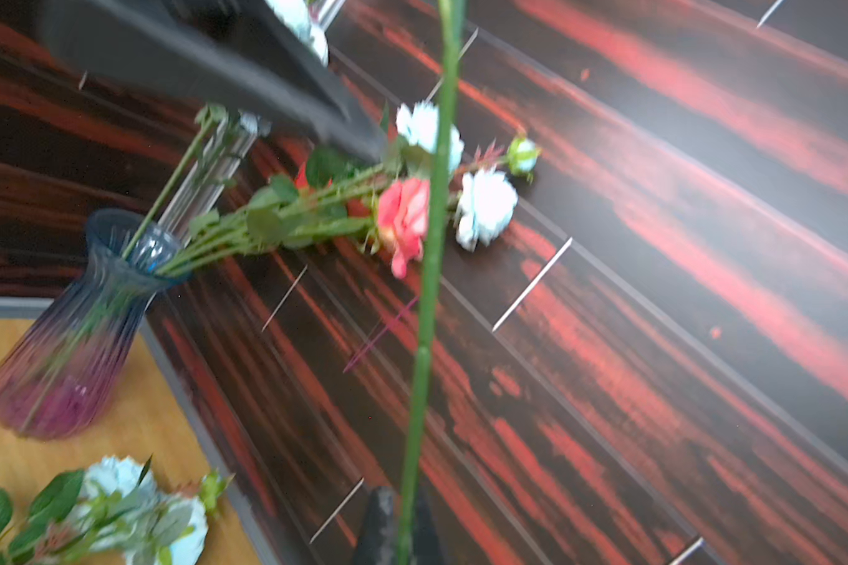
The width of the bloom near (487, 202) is 50 mm.
